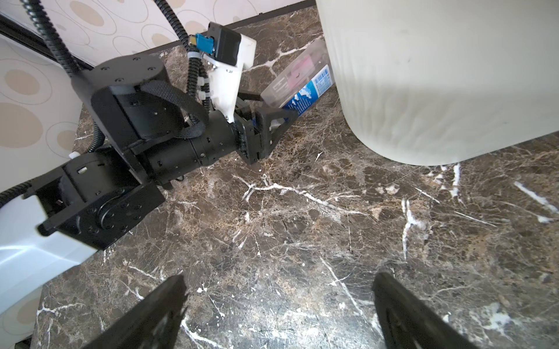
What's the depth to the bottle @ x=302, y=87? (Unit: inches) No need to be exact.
11
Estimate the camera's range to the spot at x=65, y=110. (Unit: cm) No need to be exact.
59
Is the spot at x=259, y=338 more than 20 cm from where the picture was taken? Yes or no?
yes
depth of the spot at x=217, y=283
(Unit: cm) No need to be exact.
33
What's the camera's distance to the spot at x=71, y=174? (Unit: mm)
174
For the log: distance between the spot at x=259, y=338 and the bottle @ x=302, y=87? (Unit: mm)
352
